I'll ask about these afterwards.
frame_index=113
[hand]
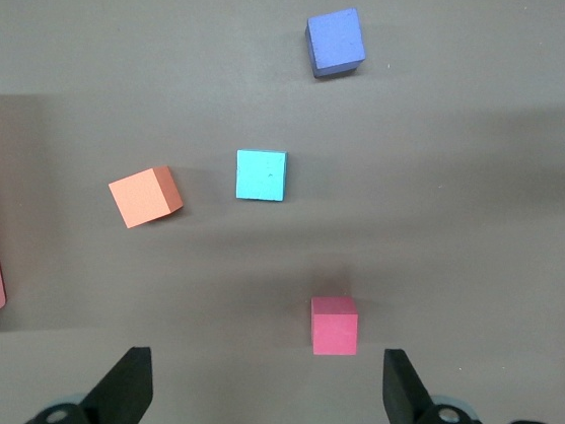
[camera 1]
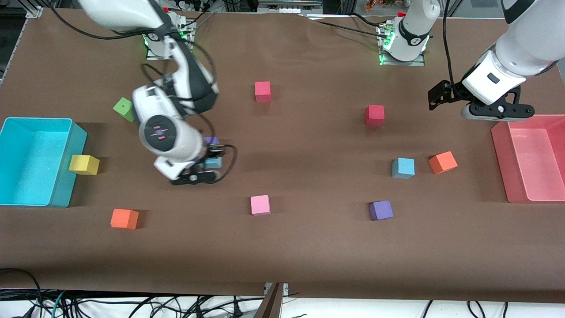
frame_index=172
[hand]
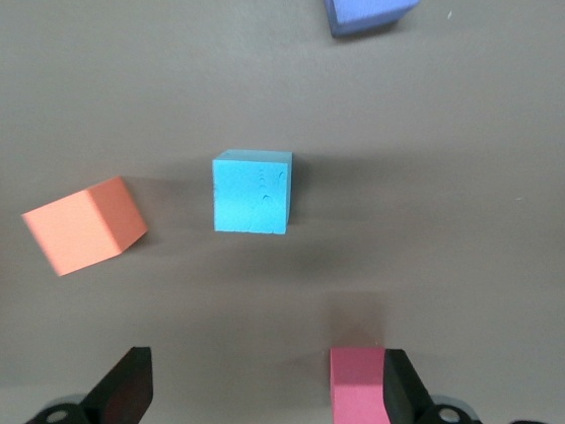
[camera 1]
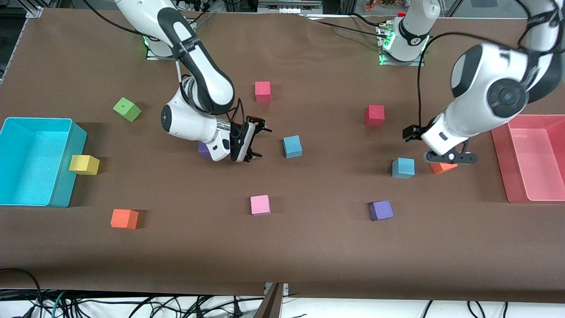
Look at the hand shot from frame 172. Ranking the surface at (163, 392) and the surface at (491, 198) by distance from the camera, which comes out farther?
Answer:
I'd go with the surface at (163, 392).
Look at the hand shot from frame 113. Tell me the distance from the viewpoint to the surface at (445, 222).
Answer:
0.551 m, roughly.
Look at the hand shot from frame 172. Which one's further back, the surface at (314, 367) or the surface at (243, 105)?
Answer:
The surface at (314, 367) is the more distant one.
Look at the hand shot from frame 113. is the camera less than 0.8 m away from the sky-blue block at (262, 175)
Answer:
Yes
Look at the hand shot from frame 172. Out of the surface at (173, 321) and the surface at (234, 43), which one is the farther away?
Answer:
The farther one is the surface at (173, 321).
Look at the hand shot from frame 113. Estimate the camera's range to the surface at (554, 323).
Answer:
0.577 m from the camera.
